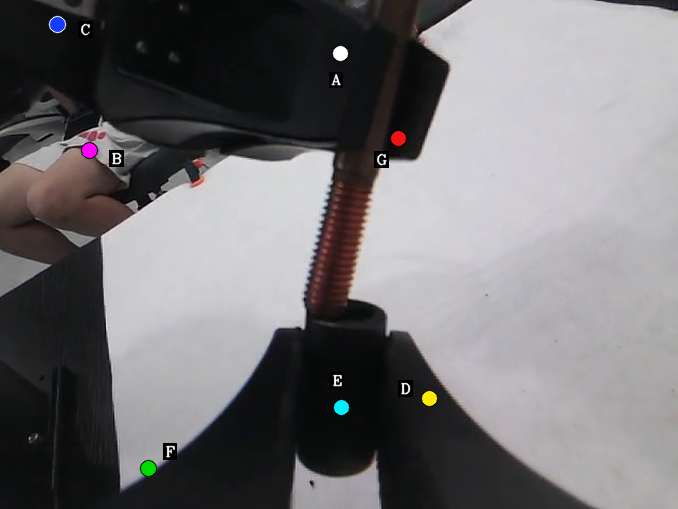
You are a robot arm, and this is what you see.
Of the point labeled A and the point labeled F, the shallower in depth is the point labeled A.
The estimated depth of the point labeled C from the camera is 0.128 meters.
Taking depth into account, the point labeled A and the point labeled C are 0.079 meters apart.
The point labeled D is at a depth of 0.086 meters.
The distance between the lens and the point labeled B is 1.364 meters.
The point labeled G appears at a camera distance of 0.102 meters.
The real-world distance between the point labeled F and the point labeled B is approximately 1.207 meters.
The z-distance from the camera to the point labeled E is 0.106 meters.
